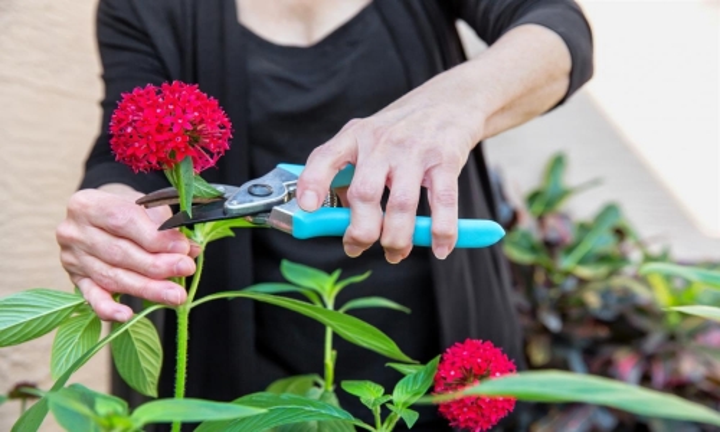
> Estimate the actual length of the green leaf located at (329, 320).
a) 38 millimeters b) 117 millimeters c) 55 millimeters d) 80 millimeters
b
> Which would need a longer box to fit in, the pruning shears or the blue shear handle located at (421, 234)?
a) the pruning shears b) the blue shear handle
a
